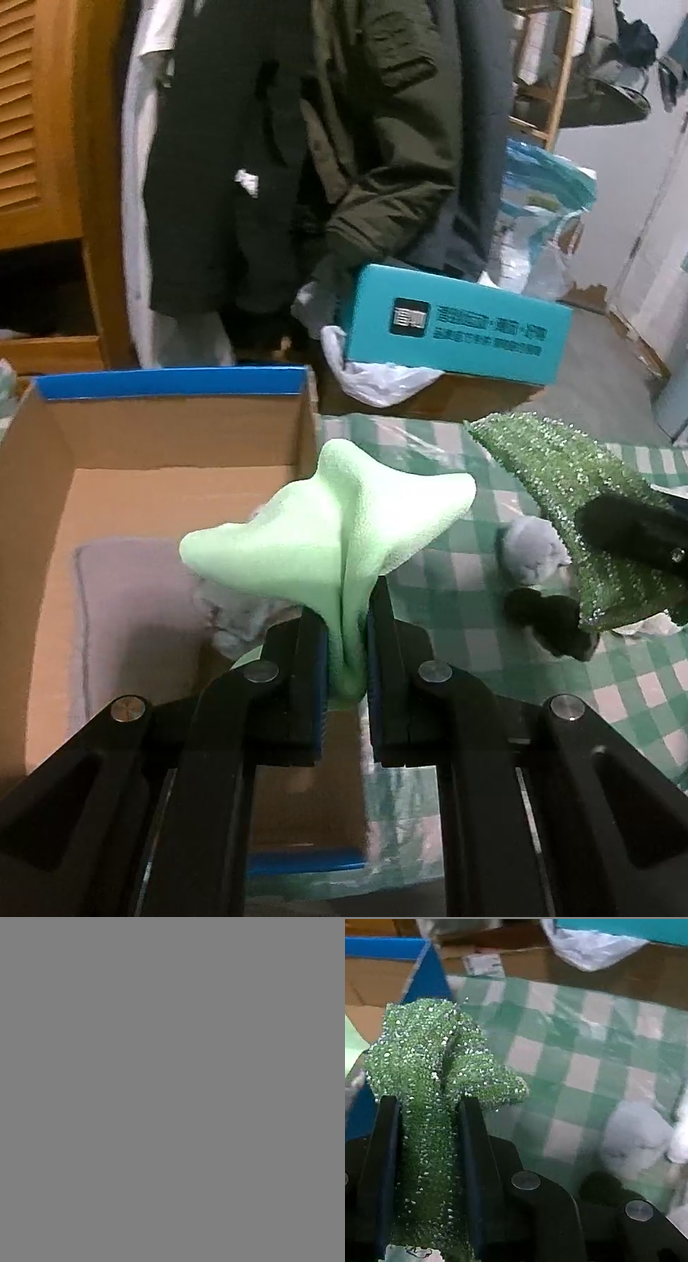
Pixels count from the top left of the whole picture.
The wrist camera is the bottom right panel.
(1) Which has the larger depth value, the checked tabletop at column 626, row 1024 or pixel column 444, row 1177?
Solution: checked tabletop at column 626, row 1024
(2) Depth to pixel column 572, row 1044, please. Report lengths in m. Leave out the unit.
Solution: 0.366
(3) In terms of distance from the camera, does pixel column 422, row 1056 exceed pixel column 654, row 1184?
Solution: no
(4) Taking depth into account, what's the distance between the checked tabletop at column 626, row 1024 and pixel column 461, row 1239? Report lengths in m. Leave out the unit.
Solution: 0.308
